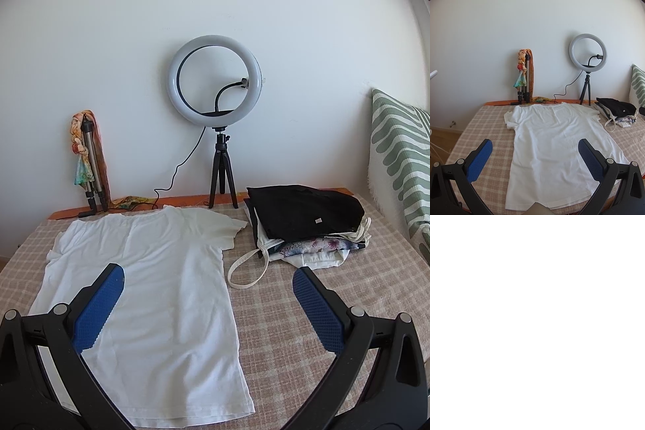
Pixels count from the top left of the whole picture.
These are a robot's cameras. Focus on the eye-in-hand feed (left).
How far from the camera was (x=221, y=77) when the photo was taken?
47.7cm

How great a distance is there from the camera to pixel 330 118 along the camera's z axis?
0.549m

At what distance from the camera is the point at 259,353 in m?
0.231

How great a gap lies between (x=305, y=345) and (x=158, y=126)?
0.626 metres

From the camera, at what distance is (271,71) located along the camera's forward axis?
18.57 inches

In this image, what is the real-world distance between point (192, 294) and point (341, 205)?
0.355m

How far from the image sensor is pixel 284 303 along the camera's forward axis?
301 millimetres

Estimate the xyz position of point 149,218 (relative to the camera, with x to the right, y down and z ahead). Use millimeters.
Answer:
(-184, 11, 550)

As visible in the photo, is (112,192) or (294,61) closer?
(294,61)

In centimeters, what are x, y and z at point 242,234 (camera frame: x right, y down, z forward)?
(6.4, 4.5, 47.1)

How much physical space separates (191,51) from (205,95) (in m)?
0.139

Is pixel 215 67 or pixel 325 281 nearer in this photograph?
pixel 325 281

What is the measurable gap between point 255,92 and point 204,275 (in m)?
0.415

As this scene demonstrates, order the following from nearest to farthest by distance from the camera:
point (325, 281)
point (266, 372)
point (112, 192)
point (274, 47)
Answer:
point (266, 372)
point (325, 281)
point (274, 47)
point (112, 192)

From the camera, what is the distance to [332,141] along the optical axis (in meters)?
0.591

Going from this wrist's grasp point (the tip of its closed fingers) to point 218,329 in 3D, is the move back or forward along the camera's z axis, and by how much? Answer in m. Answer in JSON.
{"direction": "forward", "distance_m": 0.135}

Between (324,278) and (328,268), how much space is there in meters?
0.030

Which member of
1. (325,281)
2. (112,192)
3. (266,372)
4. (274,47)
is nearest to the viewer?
(266,372)

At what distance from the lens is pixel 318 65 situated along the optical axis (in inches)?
17.84

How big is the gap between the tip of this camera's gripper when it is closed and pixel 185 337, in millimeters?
192

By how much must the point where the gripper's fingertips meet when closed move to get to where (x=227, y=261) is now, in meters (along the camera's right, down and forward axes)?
(0.029, 0.060, 0.265)

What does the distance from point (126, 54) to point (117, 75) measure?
7.6 cm

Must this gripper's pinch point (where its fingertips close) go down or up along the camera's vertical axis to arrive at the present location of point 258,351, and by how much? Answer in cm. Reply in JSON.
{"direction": "down", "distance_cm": 15.9}

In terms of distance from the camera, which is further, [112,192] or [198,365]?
[112,192]

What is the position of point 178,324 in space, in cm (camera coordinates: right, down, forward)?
(-5.3, 16.6, 27.2)

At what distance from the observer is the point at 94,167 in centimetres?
53.7

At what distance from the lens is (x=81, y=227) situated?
1.652 ft
